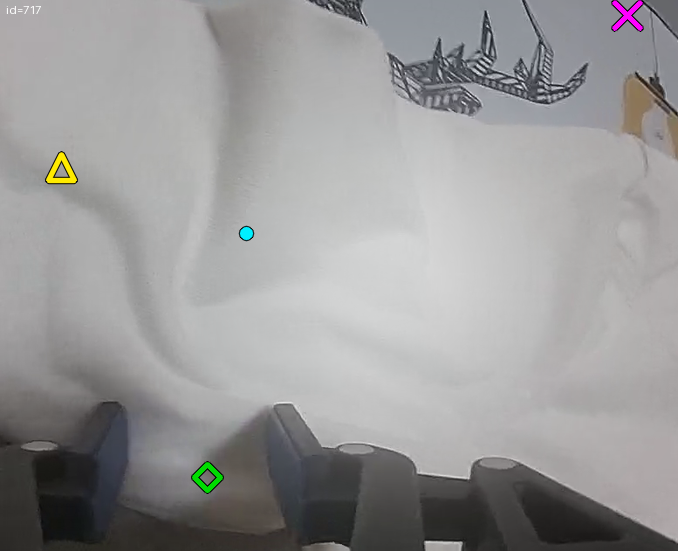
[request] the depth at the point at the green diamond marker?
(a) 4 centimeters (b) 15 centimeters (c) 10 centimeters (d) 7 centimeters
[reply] (b)
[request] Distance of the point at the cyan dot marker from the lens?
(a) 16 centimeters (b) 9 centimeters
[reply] (a)
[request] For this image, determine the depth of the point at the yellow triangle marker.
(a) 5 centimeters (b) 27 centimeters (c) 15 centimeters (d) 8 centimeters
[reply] (c)
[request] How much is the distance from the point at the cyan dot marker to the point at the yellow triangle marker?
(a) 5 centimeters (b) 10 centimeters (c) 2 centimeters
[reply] (a)
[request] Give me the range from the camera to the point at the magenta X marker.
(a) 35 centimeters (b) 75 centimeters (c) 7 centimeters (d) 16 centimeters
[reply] (a)
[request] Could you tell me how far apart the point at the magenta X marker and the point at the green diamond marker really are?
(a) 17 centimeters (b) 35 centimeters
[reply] (b)
